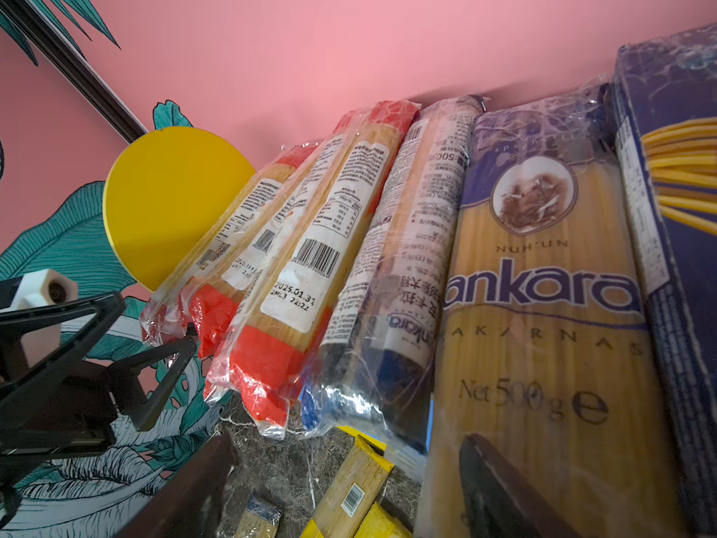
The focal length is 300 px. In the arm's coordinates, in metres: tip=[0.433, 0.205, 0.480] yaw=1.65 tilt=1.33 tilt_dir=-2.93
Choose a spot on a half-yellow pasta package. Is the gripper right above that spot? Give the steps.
Half-yellow pasta package: at (551, 453)
Going straight down, the gripper lands at: (374, 473)
Gap right in the picture ≈ 0.057 m
Gap up in the picture ≈ -0.002 m
Picture right, in the arm's axes = (cos(yaw), sin(yaw)) = (cos(1.65), sin(1.65)) = (-0.079, 0.997)
Picture up, in the arm's axes = (-sin(yaw), cos(yaw)) = (-0.997, -0.079)
Move = gap right * picture right + gap up * picture up = 0.057 * (-0.079, 0.997) + (-0.002) * (-0.997, -0.079) = (-0.003, 0.057) m
Target = tip + move = (0.433, 0.205) + (-0.003, 0.057) = (0.430, 0.262) m
Distance to move = sqrt((-0.003)^2 + 0.057^2) = 0.057 m
Lined up (within 0.02 m)? 0.057 >= 0.02, so no
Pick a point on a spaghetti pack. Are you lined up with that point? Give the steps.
Spaghetti pack: at (695, 97)
Going straight down, the gripper lands at: (374, 473)
Gap right in the picture ≈ 0.162 m
Gap up in the picture ≈ 0.108 m
Picture right, in the arm's axes = (cos(yaw), sin(yaw)) = (cos(1.65), sin(1.65)) = (-0.079, 0.997)
Picture up, in the arm's axes = (-sin(yaw), cos(yaw)) = (-0.997, -0.079)
Move = gap right * picture right + gap up * picture up = 0.162 * (-0.079, 0.997) + 0.108 * (-0.997, -0.079) = (-0.120, 0.153) m
Target = tip + move = (0.433, 0.205) + (-0.120, 0.153) = (0.313, 0.358) m
Distance to move = sqrt((-0.120)^2 + 0.153^2) = 0.194 m
Lined up (within 0.02 m)? 0.194 >= 0.02, so no
